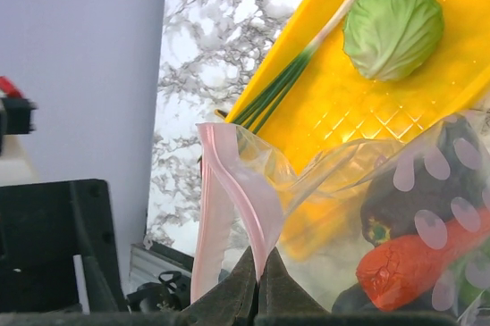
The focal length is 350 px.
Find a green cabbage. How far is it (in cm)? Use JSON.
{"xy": [393, 28], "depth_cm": 33.9}
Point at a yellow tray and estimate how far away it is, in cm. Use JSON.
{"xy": [333, 106], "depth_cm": 47.8}
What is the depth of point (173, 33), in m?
0.738
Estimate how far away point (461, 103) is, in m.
0.333
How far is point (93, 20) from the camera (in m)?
0.711
